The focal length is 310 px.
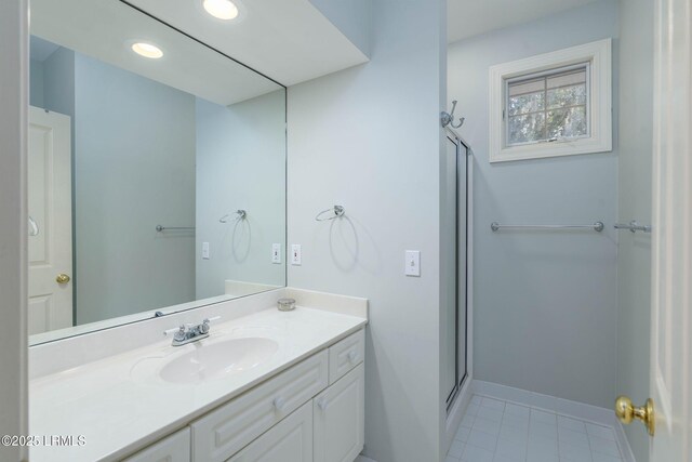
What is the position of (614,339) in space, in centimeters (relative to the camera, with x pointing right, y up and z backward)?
(177, -71, -203)

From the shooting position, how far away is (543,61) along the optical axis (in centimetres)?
221

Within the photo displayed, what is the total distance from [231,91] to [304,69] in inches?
17.1

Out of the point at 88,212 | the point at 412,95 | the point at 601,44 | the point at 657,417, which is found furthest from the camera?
the point at 601,44

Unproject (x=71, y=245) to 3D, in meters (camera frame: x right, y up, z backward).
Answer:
(-1.02, -0.05, -1.15)

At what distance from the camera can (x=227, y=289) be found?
66.8 inches

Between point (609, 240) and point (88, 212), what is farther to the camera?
point (609, 240)

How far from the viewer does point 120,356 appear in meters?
1.16

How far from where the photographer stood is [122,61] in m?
1.31

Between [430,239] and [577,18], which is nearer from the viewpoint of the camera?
[430,239]

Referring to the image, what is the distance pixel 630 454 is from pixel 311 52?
8.85ft

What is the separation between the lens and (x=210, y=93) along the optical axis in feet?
5.47

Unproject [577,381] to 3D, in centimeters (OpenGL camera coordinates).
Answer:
(160, -104, -213)

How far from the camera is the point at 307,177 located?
1867 mm

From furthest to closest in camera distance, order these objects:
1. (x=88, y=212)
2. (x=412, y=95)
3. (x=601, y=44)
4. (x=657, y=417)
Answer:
(x=601, y=44) → (x=412, y=95) → (x=88, y=212) → (x=657, y=417)

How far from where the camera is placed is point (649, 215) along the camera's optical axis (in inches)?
54.2

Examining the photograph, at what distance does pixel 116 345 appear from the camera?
1.17 m

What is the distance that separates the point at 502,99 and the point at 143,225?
2505 millimetres

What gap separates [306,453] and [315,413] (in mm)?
139

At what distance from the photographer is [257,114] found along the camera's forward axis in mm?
1930

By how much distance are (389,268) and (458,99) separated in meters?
1.69

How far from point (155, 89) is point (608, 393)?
10.5ft

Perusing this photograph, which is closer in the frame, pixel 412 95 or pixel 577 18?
pixel 412 95
